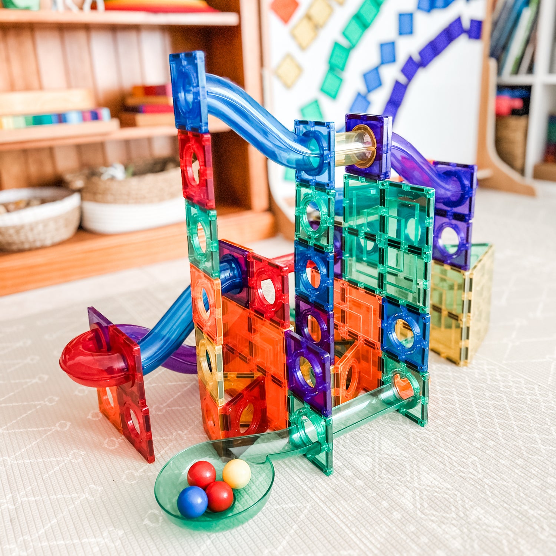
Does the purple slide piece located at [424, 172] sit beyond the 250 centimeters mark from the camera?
no

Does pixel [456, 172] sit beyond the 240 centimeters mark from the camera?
no

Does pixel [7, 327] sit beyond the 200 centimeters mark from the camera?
no

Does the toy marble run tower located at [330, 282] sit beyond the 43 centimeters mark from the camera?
yes

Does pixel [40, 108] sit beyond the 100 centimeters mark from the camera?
yes

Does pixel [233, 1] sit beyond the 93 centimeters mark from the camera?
yes

